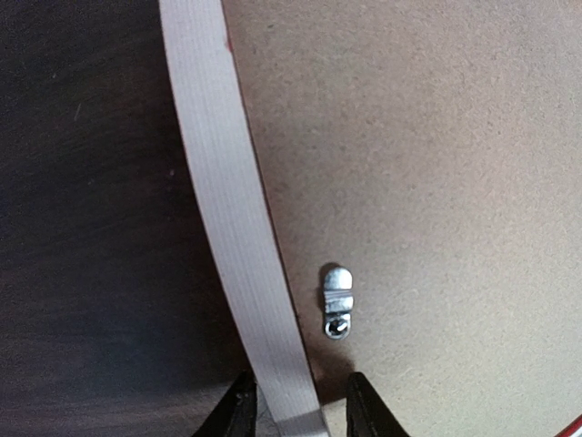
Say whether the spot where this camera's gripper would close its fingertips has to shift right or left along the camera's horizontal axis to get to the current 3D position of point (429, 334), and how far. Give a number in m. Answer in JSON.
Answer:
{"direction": "right", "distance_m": 0.049}

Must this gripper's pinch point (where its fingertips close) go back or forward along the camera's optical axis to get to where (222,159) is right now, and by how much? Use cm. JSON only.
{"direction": "back", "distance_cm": 2.0}

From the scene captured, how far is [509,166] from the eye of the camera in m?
0.091

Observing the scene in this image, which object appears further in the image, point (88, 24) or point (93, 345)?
point (93, 345)

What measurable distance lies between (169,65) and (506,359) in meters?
0.179

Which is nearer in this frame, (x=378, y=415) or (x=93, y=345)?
(x=378, y=415)

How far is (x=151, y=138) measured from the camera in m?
0.080

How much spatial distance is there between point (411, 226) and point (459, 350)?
0.206 ft

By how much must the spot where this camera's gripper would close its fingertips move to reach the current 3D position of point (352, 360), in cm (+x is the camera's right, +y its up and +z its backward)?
(1.9, 0.8, -0.6)

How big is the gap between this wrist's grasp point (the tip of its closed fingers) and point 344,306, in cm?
3.3

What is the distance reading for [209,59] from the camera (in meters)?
0.066

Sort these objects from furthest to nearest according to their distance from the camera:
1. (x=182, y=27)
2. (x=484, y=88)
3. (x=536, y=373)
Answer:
(x=536, y=373)
(x=484, y=88)
(x=182, y=27)

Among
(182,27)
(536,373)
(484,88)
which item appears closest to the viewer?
(182,27)

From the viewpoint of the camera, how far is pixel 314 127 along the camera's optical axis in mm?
81

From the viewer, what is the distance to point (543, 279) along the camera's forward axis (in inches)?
4.21

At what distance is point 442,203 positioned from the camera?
90 mm

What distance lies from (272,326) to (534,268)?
115 mm

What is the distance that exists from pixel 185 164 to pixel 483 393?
16.7cm

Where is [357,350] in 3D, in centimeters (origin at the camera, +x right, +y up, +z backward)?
(2.2, -4.1, -9.8)

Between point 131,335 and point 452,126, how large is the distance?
0.420 feet

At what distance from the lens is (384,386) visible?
0.104 metres

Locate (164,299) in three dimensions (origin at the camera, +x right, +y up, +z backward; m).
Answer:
(-0.042, -0.022, -0.089)

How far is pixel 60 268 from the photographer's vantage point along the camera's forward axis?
0.082 metres

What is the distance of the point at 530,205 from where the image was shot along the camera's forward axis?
0.097 m

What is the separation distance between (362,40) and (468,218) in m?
0.067

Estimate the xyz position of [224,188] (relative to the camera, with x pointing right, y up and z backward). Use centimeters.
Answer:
(-1.8, 1.0, -7.4)

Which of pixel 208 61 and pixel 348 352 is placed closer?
pixel 208 61
